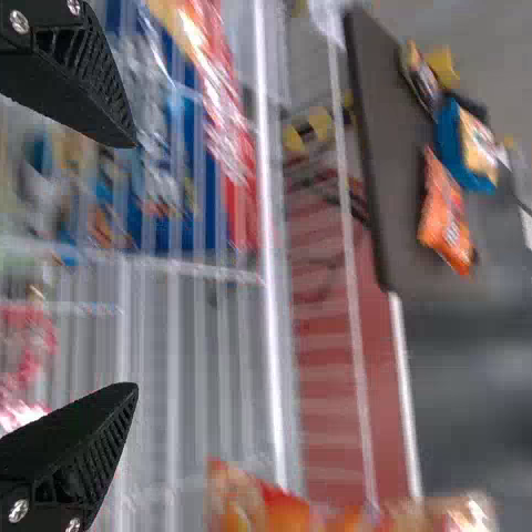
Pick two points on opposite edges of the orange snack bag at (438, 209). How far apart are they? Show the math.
Physical size ≈ 34.4 cm
Edge pixels: (426, 147), (450, 265)
Apparent size = √((450 - 426)² + (265 - 147)²) = 120 px
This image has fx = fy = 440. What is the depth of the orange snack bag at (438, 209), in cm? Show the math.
Distance = focal length · physical size / apparent size = 440 · 34.4 / 120 = 126.1 cm
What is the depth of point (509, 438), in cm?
361.3
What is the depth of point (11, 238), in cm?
44.9
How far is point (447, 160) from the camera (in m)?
1.36
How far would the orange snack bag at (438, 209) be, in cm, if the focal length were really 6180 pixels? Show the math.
Distance = focal length · physical size / apparent size = 6180 · 34.4 / 120 = 1771.6 cm
